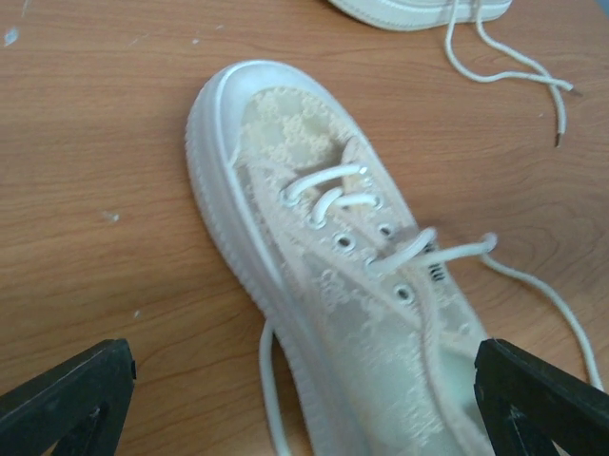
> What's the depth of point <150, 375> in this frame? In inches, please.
6.3 inches.
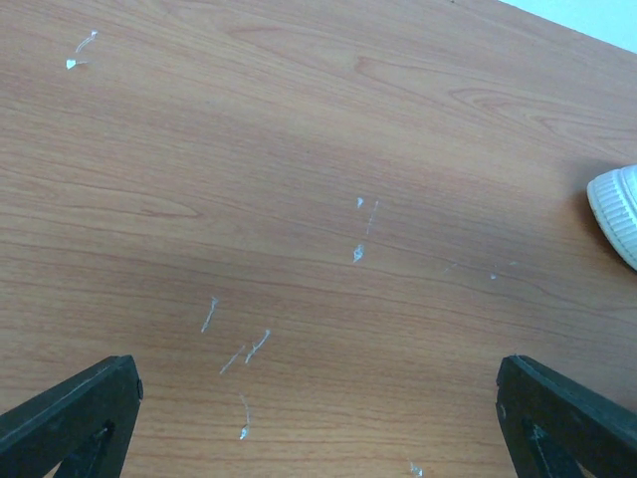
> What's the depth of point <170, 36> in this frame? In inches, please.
11.2 inches.
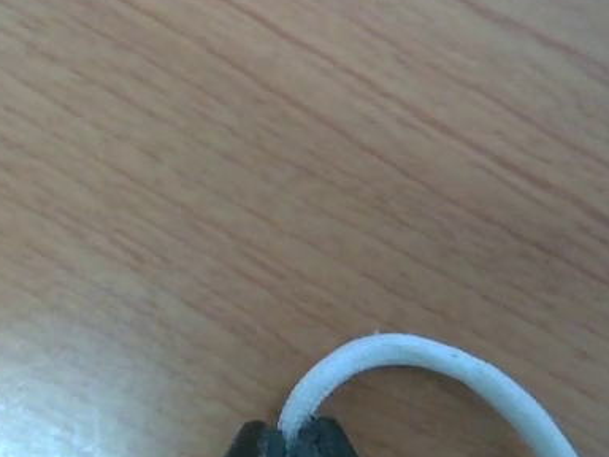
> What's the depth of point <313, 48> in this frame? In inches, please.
3.8 inches.
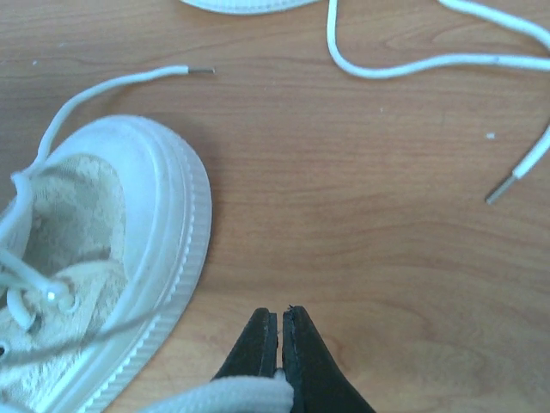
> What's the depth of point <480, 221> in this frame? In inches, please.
6.5 inches.
